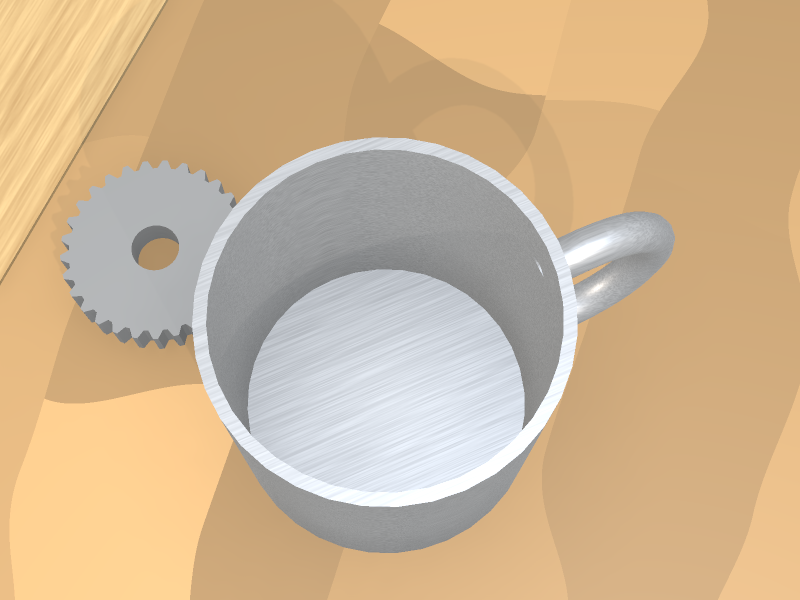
How far back from the lens is the mug at (399, 334)?
The z-distance from the camera to the mug at (399, 334) is 36.3 centimeters.
camera to point (119, 241) distance pls
The camera is separated from point (119, 241) by 36.4 centimeters.
I'm wondering how far the mug at (399, 334) is from the gear at (122, 239).
The vector from the gear at (122, 239) to the mug at (399, 334) has a length of 8.3 centimeters.
What's the z-distance of the gear at (122, 239) from the camera?
Judging by eye, the gear at (122, 239) is 36.4 centimeters from the camera.
distance from point (327, 352) to point (95, 254)?
Point (95, 254) lies at a distance from point (327, 352) of about 7.1 centimeters.
Estimate the distance that separates point (404, 415) and point (153, 473).
Measured point to point, point (404, 415) and point (153, 473) are 7.1 centimeters apart.
closer one? point (404, 415) / point (237, 260)
Of point (404, 415) and point (237, 260), the lower depth value goes to point (237, 260).
